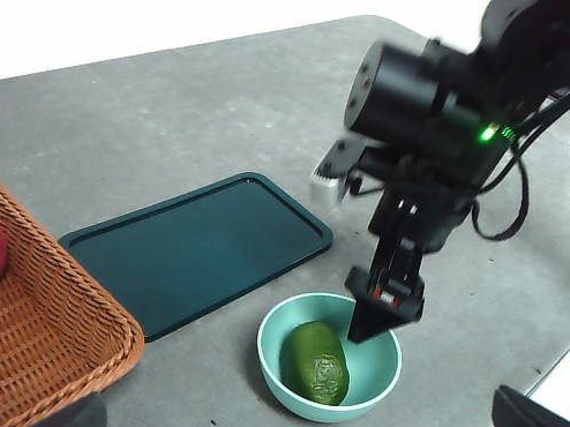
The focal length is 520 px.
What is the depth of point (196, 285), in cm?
52.7
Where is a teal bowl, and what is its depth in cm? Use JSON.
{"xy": [388, 367], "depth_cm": 44.0}
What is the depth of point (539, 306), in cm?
58.6
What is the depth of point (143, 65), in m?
0.857
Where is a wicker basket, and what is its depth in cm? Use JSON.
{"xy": [52, 335], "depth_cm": 45.0}
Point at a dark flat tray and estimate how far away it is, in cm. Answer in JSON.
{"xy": [195, 248], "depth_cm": 56.6}
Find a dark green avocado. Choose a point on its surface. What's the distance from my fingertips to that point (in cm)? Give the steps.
Where the fingertips would meet: pixel (305, 403), depth ≈ 12.3 cm
Dark green avocado: pixel (316, 361), depth ≈ 42.7 cm
Ahead = object depth - fingertip depth = 42.7 - 12.3 = 30.4 cm
Right of the fingertips ≈ 1.1 cm
Down from the fingertips ≈ 3.9 cm
Straight-line distance = √(ahead² + right² + down²) = √(30.4² + 1.1² + 3.9²) = 30.7 cm
